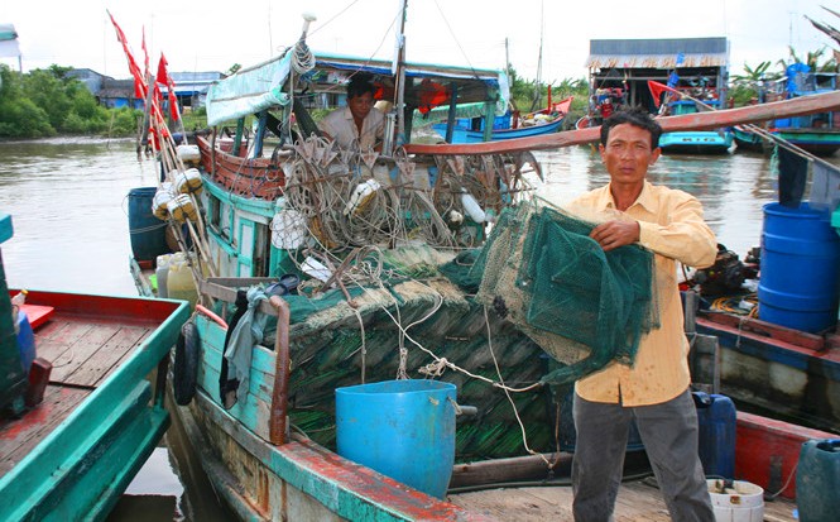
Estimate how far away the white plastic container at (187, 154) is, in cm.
791.4
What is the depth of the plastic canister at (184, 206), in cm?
709.0
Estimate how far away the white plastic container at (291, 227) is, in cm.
510.2
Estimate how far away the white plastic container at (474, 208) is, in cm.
575.0
